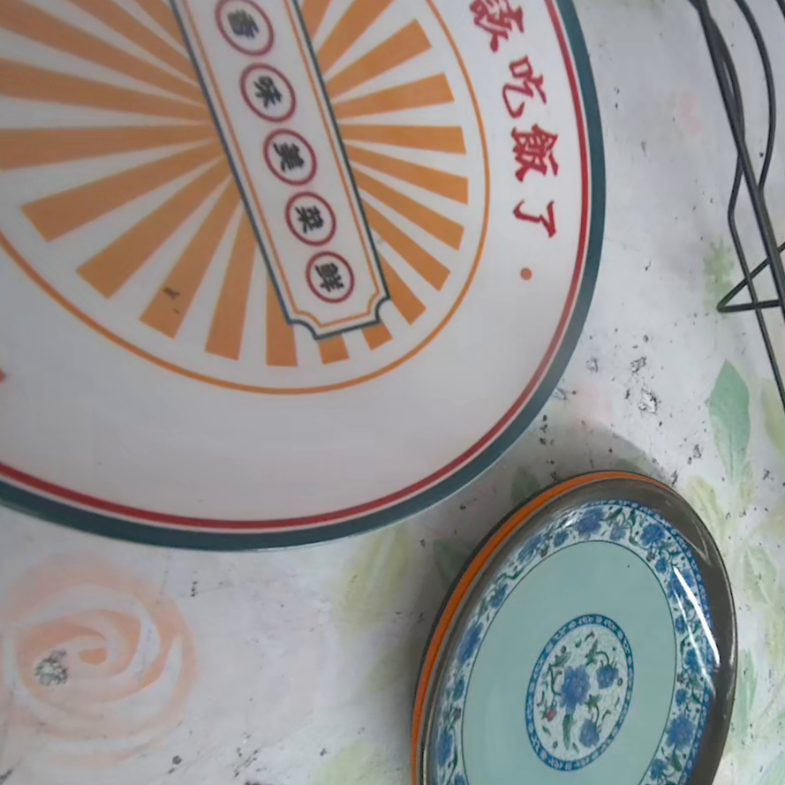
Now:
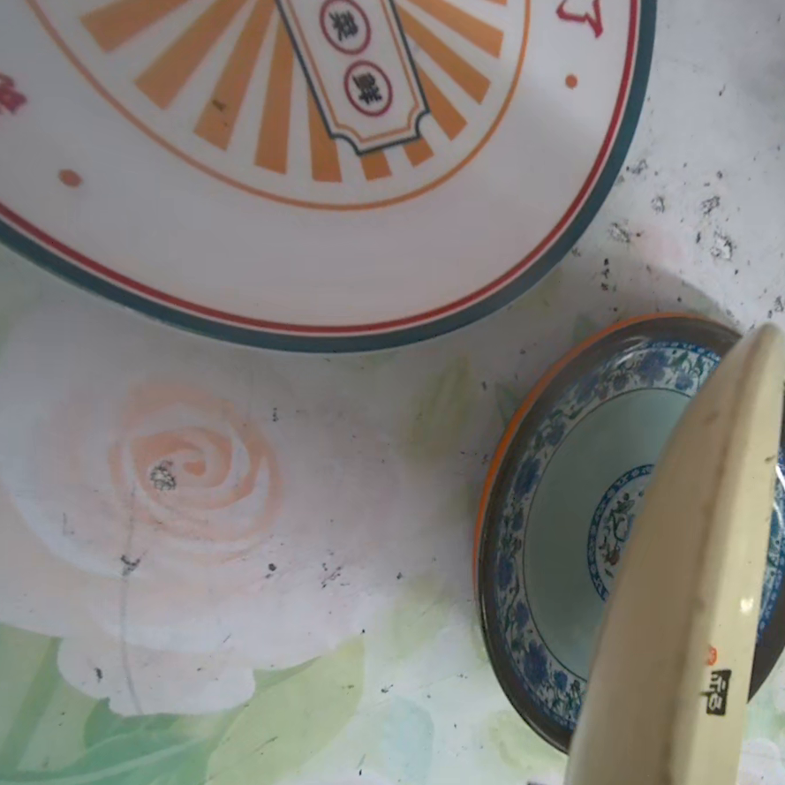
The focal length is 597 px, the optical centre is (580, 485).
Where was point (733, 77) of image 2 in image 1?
[657, 255]
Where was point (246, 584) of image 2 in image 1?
[144, 784]
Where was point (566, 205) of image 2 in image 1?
[520, 388]
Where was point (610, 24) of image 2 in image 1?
[562, 226]
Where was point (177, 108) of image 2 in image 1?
[124, 296]
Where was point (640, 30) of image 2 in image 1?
[590, 232]
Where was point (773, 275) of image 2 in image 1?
[692, 426]
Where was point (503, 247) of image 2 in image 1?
[459, 429]
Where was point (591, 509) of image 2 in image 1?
[529, 666]
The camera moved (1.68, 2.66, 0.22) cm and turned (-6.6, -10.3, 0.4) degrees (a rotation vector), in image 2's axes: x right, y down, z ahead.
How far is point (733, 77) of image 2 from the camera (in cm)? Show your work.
Match in image 1: (657, 255)
Lens distortion: small, but non-square pixels can throw off triangulation
Estimated depth ~ 22.7 cm
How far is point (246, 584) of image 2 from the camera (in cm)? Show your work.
Match in image 1: (144, 784)
Lens distortion: small, but non-square pixels can throw off triangulation
Estimated depth ~ 18.0 cm
